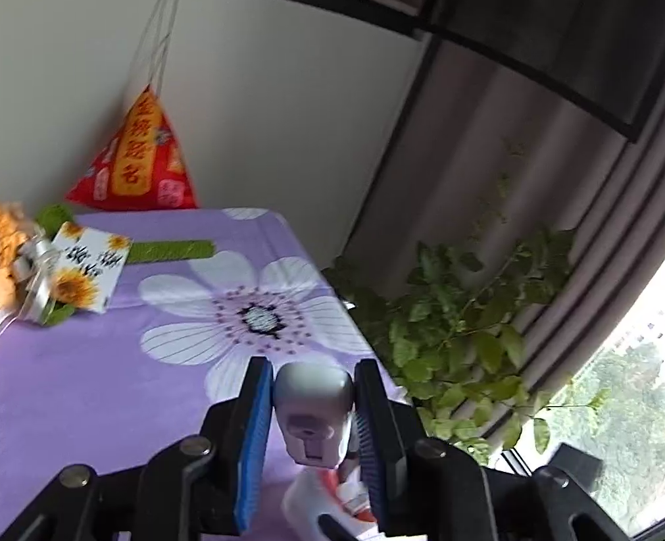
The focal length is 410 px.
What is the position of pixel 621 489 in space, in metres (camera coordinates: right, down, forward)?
(0.933, 0.698, 0.903)

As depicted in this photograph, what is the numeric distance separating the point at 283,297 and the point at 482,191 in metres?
0.521

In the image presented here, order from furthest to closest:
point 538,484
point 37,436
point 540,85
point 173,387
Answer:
point 540,85
point 173,387
point 37,436
point 538,484

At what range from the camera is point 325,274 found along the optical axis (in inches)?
30.92

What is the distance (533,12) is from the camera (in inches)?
22.15

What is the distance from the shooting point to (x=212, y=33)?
55.7 cm

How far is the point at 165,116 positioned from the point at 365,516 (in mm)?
591

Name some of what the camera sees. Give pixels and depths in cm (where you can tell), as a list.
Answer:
- cup [310,517]
- purple flowered tablecloth [54,418]: 25.9 cm

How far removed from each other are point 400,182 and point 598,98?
1.803ft

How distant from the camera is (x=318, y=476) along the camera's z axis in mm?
229

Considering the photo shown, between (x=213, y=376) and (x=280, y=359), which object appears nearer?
(x=213, y=376)

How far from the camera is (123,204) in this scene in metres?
0.524

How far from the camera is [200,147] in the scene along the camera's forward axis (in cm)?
69.1

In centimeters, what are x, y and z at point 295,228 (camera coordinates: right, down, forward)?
(-8.9, -10.1, 95.7)

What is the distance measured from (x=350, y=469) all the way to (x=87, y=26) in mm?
649

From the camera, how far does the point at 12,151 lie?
490mm

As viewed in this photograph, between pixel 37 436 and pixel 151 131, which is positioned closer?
pixel 37 436

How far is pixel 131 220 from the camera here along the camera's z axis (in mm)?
475
